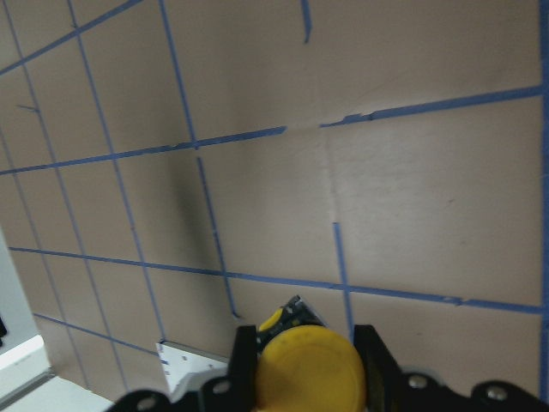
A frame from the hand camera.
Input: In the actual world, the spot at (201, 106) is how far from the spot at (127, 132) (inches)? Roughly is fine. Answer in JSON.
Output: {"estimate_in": 8}
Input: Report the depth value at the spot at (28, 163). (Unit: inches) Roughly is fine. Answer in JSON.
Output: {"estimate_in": 40}
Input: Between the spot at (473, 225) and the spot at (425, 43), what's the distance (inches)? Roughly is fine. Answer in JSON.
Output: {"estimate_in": 8}
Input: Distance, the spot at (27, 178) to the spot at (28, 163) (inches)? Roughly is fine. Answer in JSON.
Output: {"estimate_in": 2}
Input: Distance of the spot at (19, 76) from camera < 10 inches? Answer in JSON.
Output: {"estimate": false}
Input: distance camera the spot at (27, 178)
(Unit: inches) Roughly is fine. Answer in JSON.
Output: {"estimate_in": 42}
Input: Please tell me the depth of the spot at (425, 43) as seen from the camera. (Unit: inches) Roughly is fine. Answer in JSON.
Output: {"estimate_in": 17}
